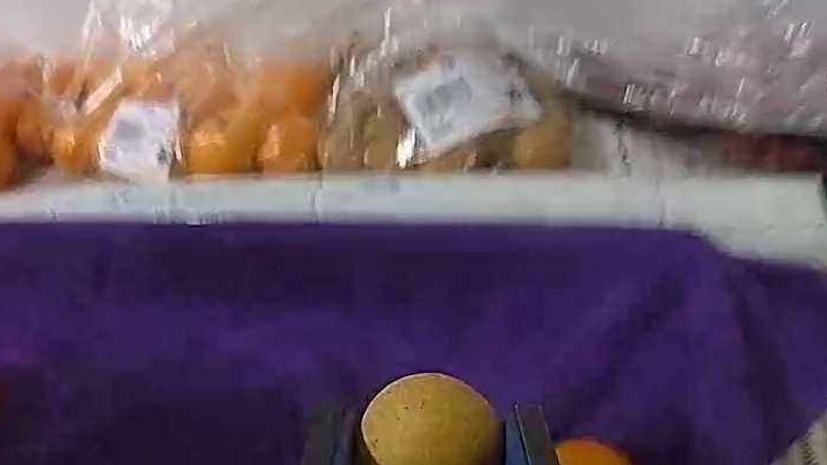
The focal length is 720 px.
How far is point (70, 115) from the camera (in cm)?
36.4
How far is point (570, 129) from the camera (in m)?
0.299
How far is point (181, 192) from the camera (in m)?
0.275
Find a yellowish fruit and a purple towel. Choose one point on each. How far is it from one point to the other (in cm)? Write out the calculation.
Yellowish fruit: at (430, 430), depth ≈ 11.0 cm
Purple towel: at (158, 363), depth ≈ 24.6 cm
Offset across the image ≈ 9.9 cm
Depth offset = 24.6 − 11.0 = 13.6 cm
Distance = √(offset across the image² + depth offset²) = √(9.9² + 13.6²) = 16.8 cm
